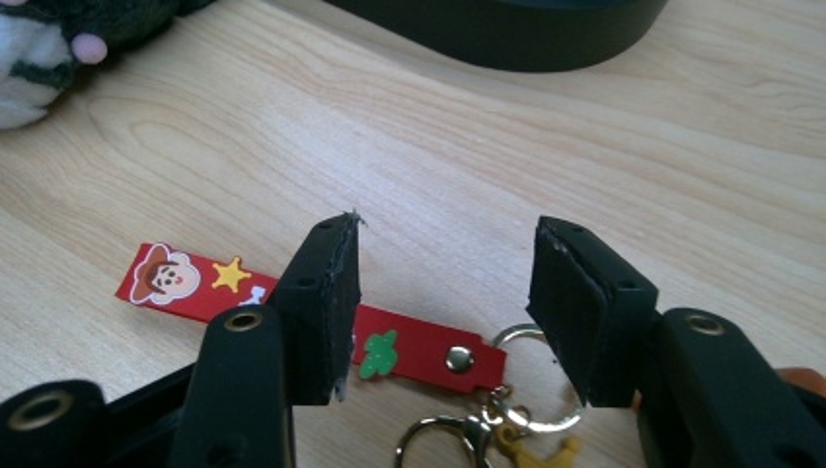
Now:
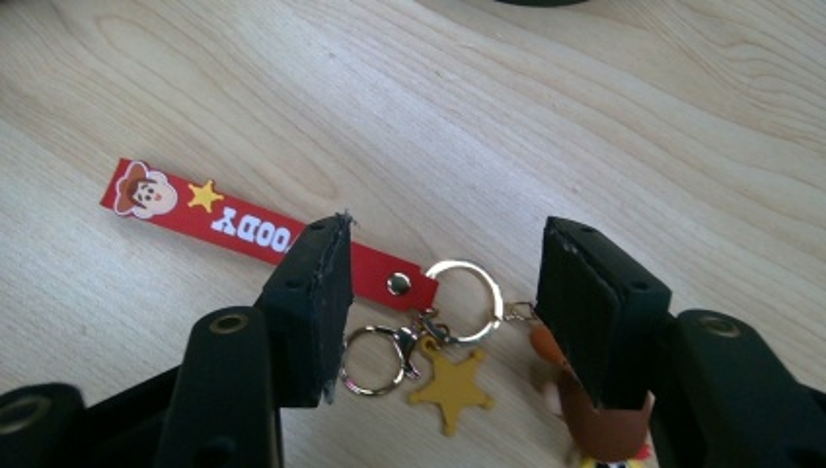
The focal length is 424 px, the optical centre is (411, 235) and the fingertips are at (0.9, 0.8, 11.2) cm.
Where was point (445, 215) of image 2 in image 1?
[499, 278]
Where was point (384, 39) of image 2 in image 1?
[408, 114]
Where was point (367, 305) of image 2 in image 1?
[423, 392]
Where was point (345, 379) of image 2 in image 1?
out of view
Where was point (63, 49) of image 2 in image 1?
[96, 154]
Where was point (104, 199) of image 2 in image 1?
[120, 289]
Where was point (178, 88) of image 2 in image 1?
[205, 178]
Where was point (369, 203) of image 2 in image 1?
[413, 274]
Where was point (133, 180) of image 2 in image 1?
[153, 264]
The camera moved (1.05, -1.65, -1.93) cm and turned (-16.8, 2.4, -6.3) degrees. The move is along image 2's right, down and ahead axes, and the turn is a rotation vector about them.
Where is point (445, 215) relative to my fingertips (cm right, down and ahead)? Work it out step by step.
Match in image 1: (499, 278)
Lens distortion: small
Without the rotation = (499, 278) rotated by (16.8, -2.4, 6.3) degrees = (483, 161)
Disparity in y = 161 − 215 = -54 px
Pixels from centre = 161 − 235 = -74 px
Depth = (focal length × move down − pixels from centre × move ahead) ÷ disparity = (424 × (-1.65) − (-74) × (-1.93)) ÷ (-54) = (-699.6 − 142.82) ÷ (-54) = -842.42 ÷ (-54) = 15.6 cm
Right of the camera = (x − centre x) × depth ÷ focal length = (445 − 411) × 15.6 ÷ 424 = 1.3 cm
Down from the camera = (y − centre y) × depth ÷ focal length = (215 − 235) × 15.6 ÷ 424 = -0.7 cm
From the fingertips = (right, down, depth) − fingertips = (1.3, -0.7, 15.6) − (0.9, 0.8, 11.2) = (0.4, -1.5, 4.4) cm
Would closing now pinch that exact spot? no
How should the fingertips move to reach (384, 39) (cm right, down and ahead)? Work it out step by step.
Match in image 1: (408, 114)
Lens distortion: small
Without the rotation = (408, 114) rotated by (16.8, -2.4, 6.3) degrees = (411, -38)
Disparity in y = -38 − 39 = -77 px
Pixels from centre = -38 − 235 = -273 px
Depth = (focal length × move down − pixels from centre × move ahead) ÷ disparity = (424 × (-1.65) − (-273) × (-1.93)) ÷ (-77) = (-699.6 − 526.89) ÷ (-77) = -1226.49 ÷ (-77) = 15.9 cm
Right of the camera = (x − centre x) × depth ÷ focal length = (384 − 411) × 15.9 ÷ 424 = -1.0 cm
Down from the camera = (y − centre y) × depth ÷ focal length = (39 − 235) × 15.9 ÷ 424 = -7.4 cm
From the fingertips = (right, down, depth) − fingertips = (-1.0, -7.4, 15.9) − (0.9, 0.8, 11.2) = (-1.9, -8.2, 4.7) cm
Would closing now pinch that exact spot? no
